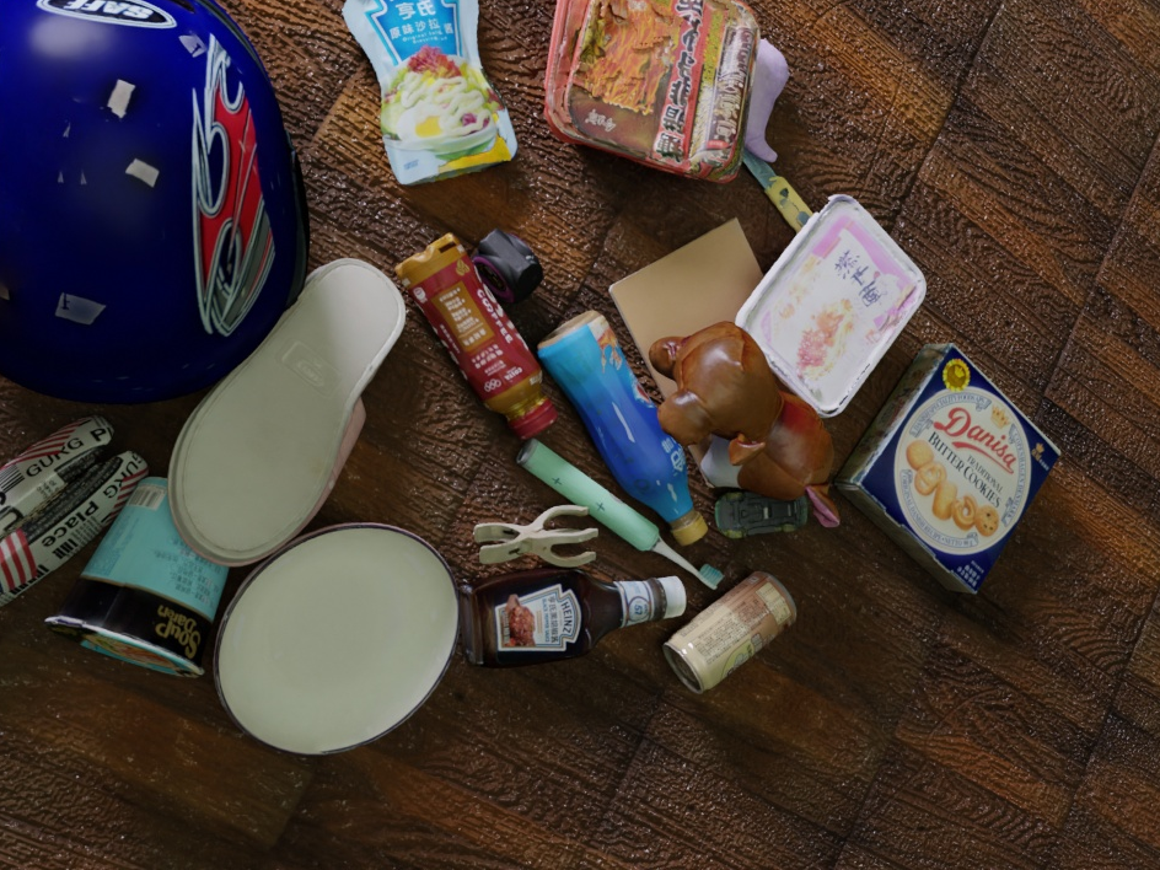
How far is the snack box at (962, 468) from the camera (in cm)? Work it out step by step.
Opposite edges: (1001, 392), (898, 544)
Real span: about 18.2 cm
Span in pixels = sqrt((1001 - 898)^2 + (544 - 392)^2) = 184 px
Focal length: about 1130 px
Depth = focal length * real span / span in pixels = 1130 * 18.2 / 184 = 111.8 cm
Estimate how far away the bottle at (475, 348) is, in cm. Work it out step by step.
Opposite edges: (421, 251), (541, 431)
Real span: about 17.8 cm
Span in pixels = sqrt((541 - 421)^2 + (431 - 251)^2) = 216 px
Depth = focal length * real span / span in pixels = 1130 * 17.8 / 216 = 93.1 cm
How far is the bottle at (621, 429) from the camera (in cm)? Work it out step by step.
Opposite edges: (563, 322), (694, 542)
Real span: about 22.0 cm
Span in pixels = sqrt((694 - 563)^2 + (542 - 322)^2) = 256 px
Depth = focal length * real span / span in pixels = 1130 * 22.0 / 256 = 97.1 cm
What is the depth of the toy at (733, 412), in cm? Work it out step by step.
Opposite edges: (665, 337), (830, 528)
Real span: about 21.8 cm
Span in pixels = sqrt((830 - 665)^2 + (528 - 337)^2) = 252 px
Depth = focal length * real span / span in pixels = 1130 * 21.8 / 252 = 97.8 cm
